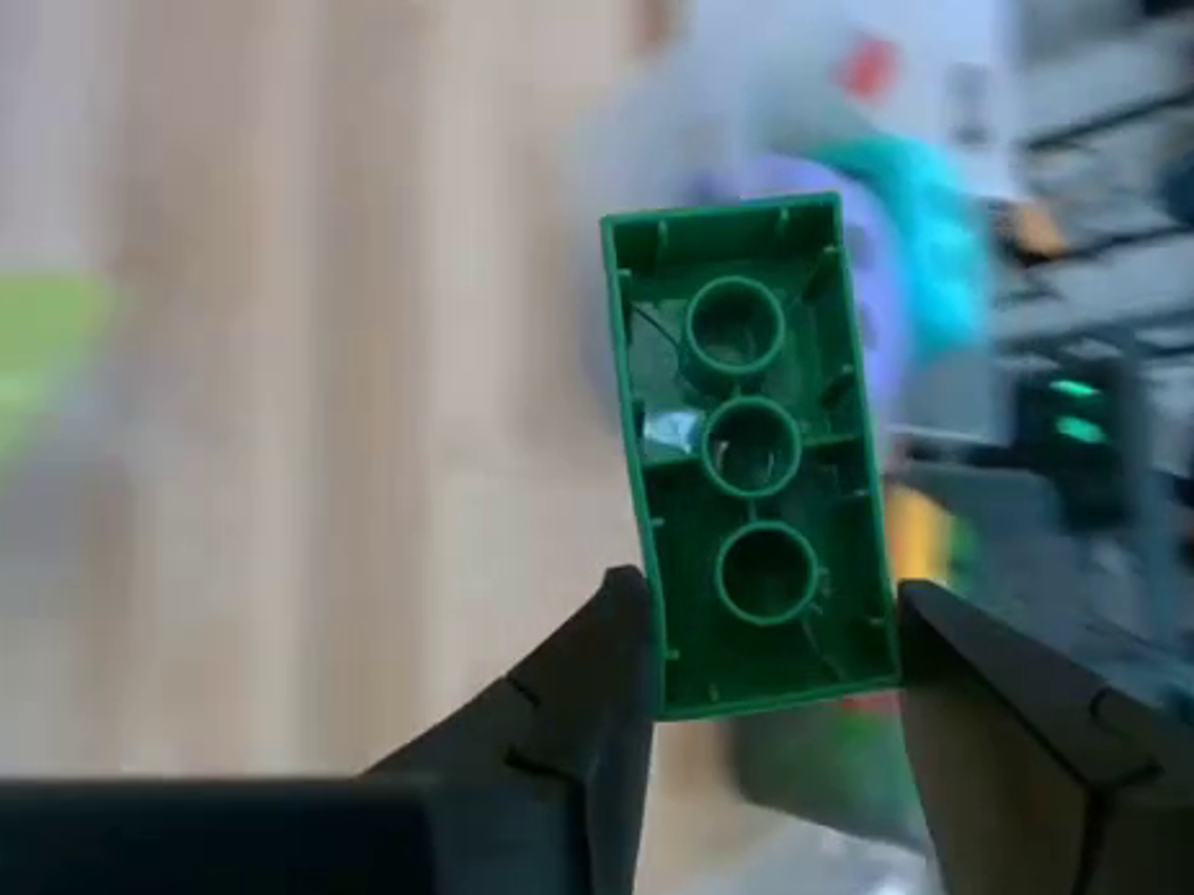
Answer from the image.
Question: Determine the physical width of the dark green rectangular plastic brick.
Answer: Around 1.2 inches, I'd say.

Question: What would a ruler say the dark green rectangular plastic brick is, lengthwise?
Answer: 2.5 inches.

